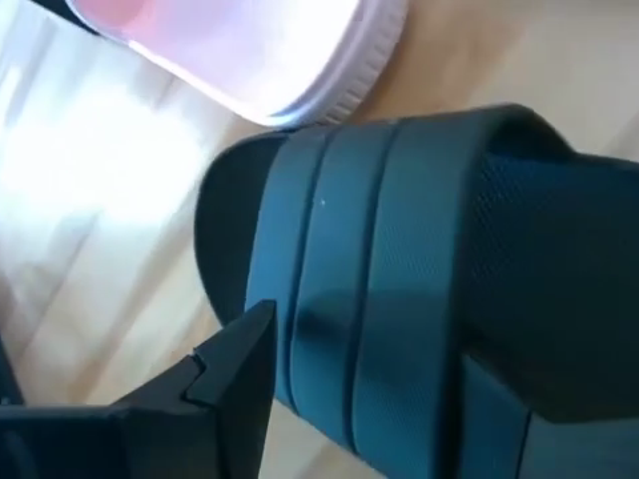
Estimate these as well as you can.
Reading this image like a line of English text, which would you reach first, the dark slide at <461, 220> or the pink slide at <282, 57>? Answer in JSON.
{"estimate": "the pink slide"}
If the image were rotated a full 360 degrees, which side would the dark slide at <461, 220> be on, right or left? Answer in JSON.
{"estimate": "right"}
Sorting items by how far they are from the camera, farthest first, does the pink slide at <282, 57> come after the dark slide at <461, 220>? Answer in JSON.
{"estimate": "no"}
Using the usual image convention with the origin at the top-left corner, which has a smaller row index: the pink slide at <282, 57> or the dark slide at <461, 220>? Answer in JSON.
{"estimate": "the pink slide"}
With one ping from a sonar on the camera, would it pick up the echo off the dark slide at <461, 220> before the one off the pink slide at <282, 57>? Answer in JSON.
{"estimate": "yes"}
